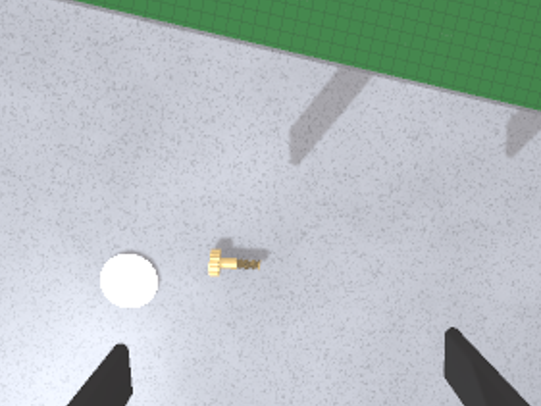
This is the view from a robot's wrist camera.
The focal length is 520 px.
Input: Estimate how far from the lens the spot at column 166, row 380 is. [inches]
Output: About 10 inches.
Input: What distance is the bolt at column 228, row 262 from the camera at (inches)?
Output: About 9 inches.
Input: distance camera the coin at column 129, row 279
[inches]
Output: About 9 inches.
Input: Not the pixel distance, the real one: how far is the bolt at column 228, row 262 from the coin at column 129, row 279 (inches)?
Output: About 2 inches.
